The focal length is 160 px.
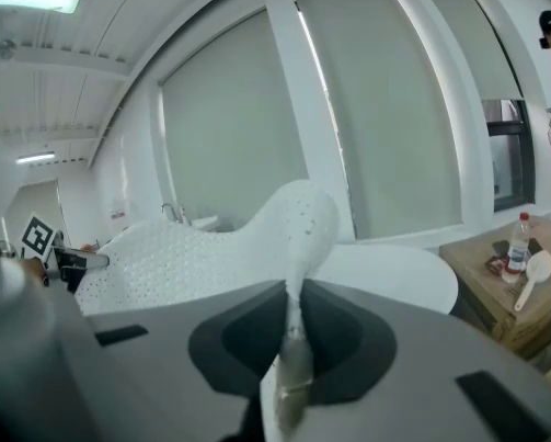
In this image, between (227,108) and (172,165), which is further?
(172,165)

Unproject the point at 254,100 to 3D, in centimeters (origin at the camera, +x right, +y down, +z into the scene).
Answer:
(-18.4, -92.4, 108.7)

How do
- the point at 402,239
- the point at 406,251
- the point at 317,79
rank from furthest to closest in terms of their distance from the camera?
1. the point at 402,239
2. the point at 317,79
3. the point at 406,251

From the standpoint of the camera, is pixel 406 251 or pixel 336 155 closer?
pixel 406 251

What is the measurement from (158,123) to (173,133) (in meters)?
0.301

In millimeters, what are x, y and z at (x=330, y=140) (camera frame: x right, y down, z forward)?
(316, -465, 860)

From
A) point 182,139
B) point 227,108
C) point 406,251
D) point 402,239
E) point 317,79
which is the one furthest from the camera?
point 182,139

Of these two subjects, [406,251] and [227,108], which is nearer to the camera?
[406,251]

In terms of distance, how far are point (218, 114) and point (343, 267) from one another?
1535mm

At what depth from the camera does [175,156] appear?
1.619 m

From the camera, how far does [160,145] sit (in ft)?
5.279

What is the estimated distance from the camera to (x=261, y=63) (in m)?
0.964

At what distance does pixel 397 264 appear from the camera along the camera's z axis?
699 mm

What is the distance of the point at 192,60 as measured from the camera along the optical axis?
3.950ft

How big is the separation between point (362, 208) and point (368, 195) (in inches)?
4.00

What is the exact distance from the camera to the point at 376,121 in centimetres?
82.3

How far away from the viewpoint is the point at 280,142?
3.631 ft

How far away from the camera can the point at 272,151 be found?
1.158m

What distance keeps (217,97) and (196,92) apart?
320 mm

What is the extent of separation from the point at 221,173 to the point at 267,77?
885 mm

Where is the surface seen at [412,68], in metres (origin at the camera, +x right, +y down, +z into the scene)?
(0.881, -0.980, 0.586)

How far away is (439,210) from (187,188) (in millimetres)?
2221

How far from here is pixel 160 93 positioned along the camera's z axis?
1.498m
